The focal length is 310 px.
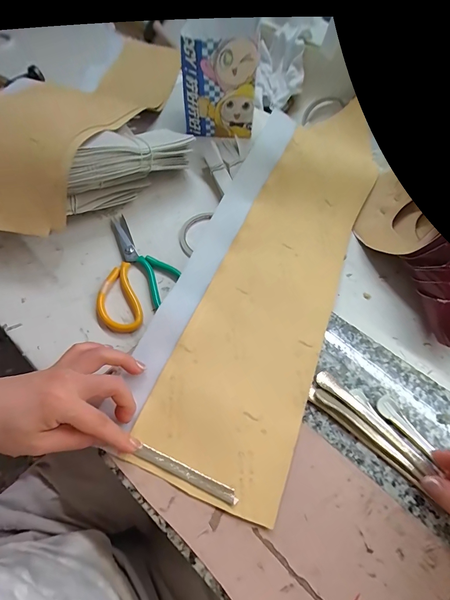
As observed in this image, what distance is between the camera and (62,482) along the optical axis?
377 millimetres

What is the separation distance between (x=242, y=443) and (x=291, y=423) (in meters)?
0.052

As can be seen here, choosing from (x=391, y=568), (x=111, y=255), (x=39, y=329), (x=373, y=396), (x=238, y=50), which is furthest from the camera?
(x=238, y=50)

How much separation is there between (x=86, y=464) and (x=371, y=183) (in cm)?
55.9

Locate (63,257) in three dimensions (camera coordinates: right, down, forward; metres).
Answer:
(-0.228, -0.060, 0.444)

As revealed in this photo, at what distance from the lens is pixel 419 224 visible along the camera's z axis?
1.487 feet

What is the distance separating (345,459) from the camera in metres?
0.295

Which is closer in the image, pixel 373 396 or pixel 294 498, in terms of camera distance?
pixel 294 498

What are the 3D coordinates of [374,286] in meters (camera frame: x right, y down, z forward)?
(0.206, -0.018, 0.432)

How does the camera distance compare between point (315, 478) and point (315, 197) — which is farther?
point (315, 197)

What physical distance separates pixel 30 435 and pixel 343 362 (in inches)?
11.96

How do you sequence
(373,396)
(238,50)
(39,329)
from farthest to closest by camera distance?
(238,50) > (39,329) > (373,396)

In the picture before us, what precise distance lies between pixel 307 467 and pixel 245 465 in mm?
58

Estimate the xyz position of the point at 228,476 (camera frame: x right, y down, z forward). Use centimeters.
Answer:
(0.3, 15.8, 28.1)

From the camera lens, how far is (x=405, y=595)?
0.246 meters

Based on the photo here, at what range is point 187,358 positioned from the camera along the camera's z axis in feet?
1.111

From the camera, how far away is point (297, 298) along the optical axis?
39.3cm

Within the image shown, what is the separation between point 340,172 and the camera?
1.543 feet

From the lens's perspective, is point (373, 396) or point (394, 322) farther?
point (394, 322)

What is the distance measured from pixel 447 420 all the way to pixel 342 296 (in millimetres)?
175

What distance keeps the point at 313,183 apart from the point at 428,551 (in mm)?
429

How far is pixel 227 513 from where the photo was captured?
0.887 feet

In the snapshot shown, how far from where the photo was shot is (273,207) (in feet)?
1.442
